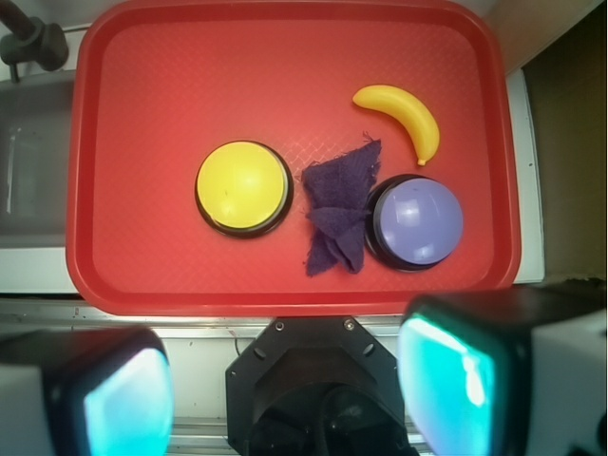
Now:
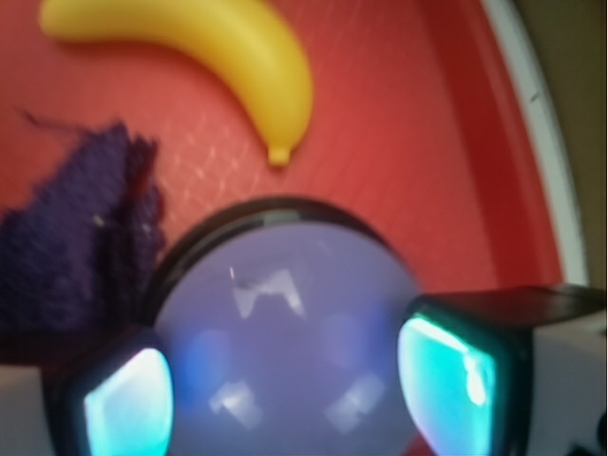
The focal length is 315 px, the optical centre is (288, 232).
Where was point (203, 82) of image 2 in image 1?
[400, 131]
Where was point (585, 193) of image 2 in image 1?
[547, 210]
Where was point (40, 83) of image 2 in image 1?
[346, 117]
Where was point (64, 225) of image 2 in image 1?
[359, 165]
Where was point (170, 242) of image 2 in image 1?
[378, 181]
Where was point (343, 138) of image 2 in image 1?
[443, 161]
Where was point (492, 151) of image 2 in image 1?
[500, 179]
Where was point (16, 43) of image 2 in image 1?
[338, 100]
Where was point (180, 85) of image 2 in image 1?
[392, 130]
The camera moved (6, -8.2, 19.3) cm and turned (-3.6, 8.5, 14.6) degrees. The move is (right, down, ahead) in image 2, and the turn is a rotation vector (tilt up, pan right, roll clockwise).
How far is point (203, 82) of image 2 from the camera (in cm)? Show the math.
Same point in image 1: (400, 131)
Lens distortion: small
Corrected for the turn = (400, 131) rotated by (3.6, -8.5, -14.6) degrees = (321, 94)
Shift in x = 321 - 203 = 118 px
Pixels from centre = 321 - 288 = 33 px
Depth = (focal length * move right - pixels from centre * move ahead) / shift = (315 * 6 - 33 * 19.3) / 118 = (1890 - 636.9) / 118 = 1253.1 / 118 = 10.6 cm
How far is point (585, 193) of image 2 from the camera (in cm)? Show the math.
Same point in image 1: (547, 210)
Lens distortion: too large to triangulate
Depth by eye: about 13.2 cm
